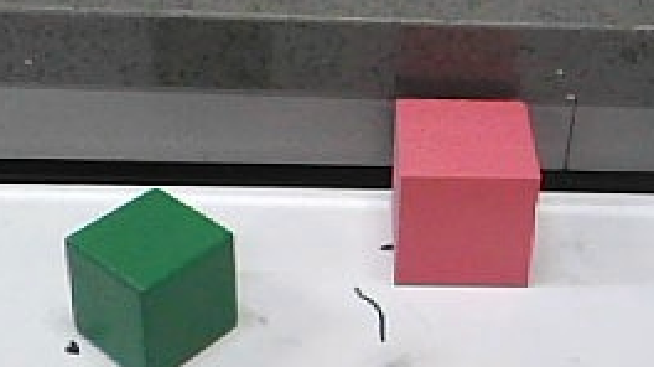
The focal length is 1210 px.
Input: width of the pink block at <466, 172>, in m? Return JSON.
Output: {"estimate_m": 0.059}
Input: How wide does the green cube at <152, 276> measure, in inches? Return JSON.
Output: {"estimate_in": 2.9}
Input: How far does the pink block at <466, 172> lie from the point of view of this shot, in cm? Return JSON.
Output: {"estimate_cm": 50.0}
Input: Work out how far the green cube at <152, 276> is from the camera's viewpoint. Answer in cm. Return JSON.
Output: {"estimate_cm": 45.8}
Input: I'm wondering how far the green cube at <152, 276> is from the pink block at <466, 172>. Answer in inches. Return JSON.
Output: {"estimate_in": 5.3}
